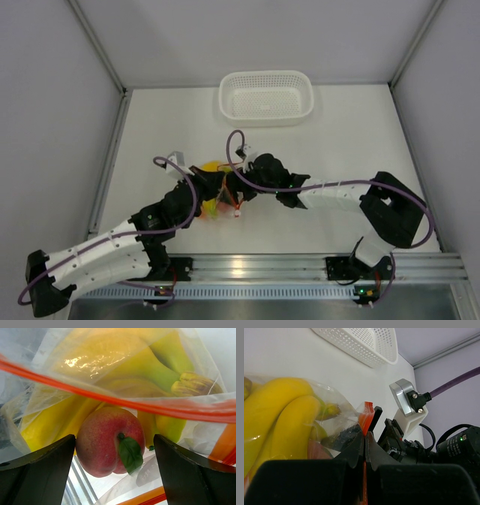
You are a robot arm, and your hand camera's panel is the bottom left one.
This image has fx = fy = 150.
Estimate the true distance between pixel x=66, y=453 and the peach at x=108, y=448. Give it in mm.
36 mm.
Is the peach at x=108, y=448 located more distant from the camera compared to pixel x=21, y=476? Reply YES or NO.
YES.
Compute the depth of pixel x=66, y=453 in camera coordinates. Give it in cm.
12.2 cm.
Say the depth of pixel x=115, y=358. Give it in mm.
148 mm.
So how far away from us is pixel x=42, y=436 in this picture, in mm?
147 mm.
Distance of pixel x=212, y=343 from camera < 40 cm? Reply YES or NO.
YES.
